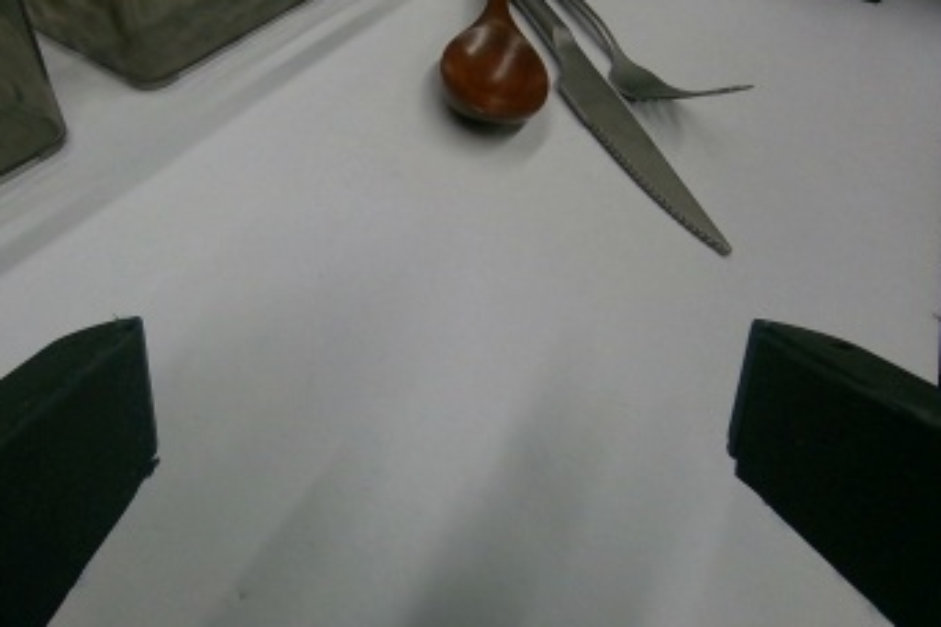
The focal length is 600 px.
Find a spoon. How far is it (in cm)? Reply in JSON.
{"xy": [496, 75], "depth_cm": 21.6}
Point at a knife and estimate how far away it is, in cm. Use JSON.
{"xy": [592, 100], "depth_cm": 23.7}
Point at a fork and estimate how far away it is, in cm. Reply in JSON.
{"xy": [636, 83], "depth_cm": 24.7}
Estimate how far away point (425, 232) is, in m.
0.190
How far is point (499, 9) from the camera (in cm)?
24.7
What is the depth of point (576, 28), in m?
0.276
